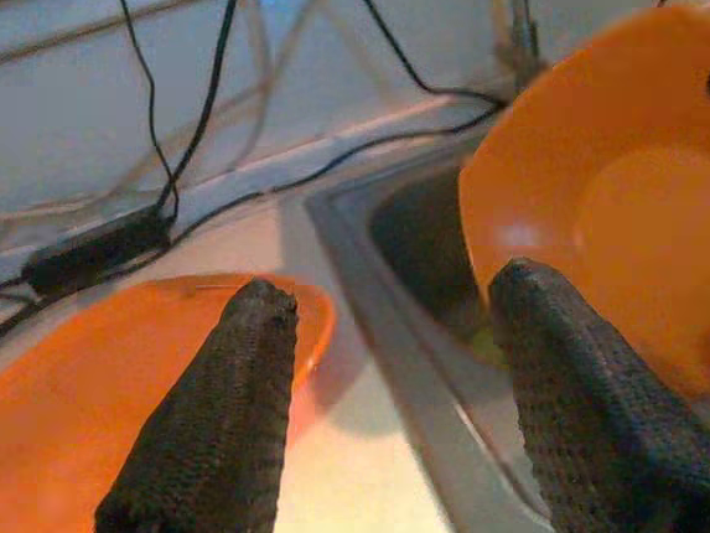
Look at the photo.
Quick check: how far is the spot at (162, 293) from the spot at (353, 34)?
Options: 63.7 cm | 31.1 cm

31.1 cm

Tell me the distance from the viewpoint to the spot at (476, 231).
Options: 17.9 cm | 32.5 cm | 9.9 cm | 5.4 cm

32.5 cm

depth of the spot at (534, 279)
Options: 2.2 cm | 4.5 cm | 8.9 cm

8.9 cm

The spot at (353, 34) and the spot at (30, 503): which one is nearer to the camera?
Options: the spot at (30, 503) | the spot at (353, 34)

the spot at (30, 503)

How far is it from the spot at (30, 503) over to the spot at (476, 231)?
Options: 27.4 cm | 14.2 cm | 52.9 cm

27.4 cm

